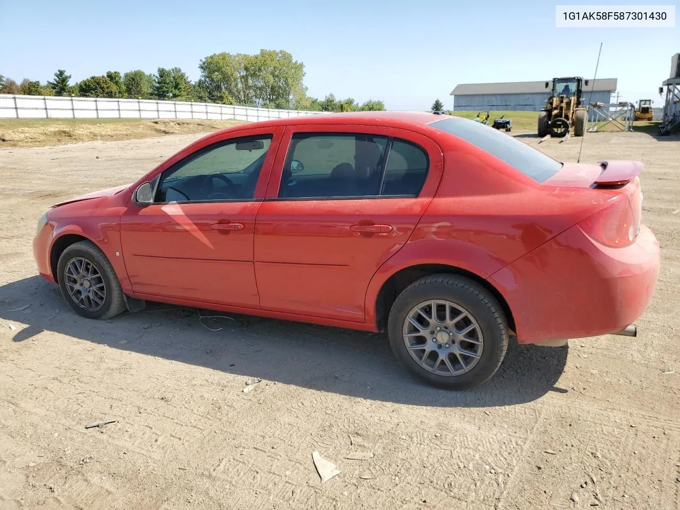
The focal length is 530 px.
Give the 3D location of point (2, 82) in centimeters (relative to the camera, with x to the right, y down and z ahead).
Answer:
(-4734, -2425, 7450)

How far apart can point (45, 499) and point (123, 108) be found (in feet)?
142

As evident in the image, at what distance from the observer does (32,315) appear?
507 cm

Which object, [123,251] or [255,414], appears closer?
[255,414]

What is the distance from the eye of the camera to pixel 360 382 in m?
3.63

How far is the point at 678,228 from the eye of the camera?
7.48 m

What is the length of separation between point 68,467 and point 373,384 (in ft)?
6.10

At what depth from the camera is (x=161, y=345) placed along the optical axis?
435 cm

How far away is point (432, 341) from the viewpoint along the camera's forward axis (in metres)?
3.41

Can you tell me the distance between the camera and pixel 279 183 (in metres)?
3.88

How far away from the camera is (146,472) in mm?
2822

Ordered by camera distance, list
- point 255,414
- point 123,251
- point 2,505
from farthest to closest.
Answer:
point 123,251 → point 255,414 → point 2,505

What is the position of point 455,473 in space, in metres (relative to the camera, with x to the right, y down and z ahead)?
(0.59, 1.11, 2.71)

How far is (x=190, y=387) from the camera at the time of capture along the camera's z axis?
3664mm

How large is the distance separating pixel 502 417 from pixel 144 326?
314cm

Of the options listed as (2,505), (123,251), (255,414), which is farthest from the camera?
(123,251)

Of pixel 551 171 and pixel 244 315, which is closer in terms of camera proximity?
pixel 551 171

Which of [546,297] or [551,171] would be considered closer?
[546,297]

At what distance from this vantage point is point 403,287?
3686mm

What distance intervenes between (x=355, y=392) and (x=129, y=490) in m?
1.45

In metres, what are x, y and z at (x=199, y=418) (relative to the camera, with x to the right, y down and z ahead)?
(-0.87, 1.01, 3.28)

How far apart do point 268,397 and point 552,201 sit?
2.14 m

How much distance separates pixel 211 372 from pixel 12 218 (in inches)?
299
